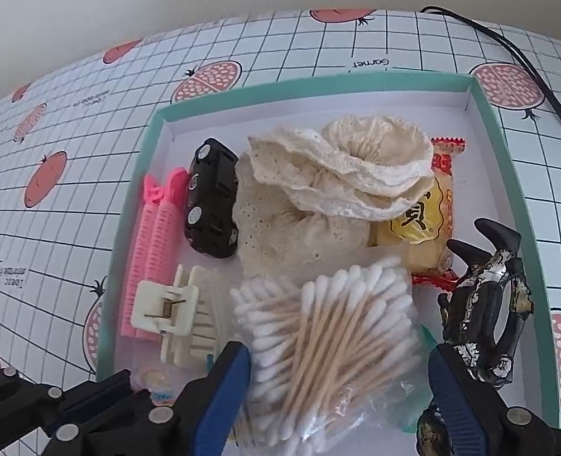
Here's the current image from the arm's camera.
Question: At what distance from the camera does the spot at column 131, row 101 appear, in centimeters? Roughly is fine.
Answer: 30

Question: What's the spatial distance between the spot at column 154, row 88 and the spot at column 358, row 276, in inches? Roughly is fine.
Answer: 11

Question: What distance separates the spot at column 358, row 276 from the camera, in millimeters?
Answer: 120

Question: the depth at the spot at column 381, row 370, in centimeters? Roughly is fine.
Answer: 11

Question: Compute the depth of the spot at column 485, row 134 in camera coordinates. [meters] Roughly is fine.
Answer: 0.18

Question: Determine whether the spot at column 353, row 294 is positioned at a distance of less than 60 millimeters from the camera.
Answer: no

